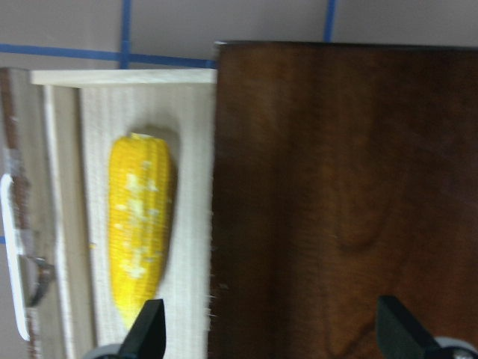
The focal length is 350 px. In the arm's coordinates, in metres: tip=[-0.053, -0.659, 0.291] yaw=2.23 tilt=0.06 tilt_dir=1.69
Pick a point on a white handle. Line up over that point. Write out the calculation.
White handle: pixel (16, 272)
Going straight down, the gripper lands at: (253, 246)
Offset right in the image ≈ -0.187 m
Offset up in the image ≈ -0.028 m
Image right, in the arm's axes = (cos(yaw), sin(yaw)) = (cos(2.23), sin(2.23)) = (-0.612, 0.790)
Image up, in the arm's axes = (-sin(yaw), cos(yaw)) = (-0.790, -0.612)
Move = offset right · image right + offset up · image up = -0.187 · (-0.612, 0.790) + (-0.028) · (-0.790, -0.612) = (0.137, -0.131) m
Goal = tip + move = (-0.053, -0.659) + (0.137, -0.131) = (0.084, -0.790) m
Length of the move = √(0.137² + (-0.131)²) = 0.190 m
Already lined up (within 0.02 m)? 0.190 ≥ 0.02, so no
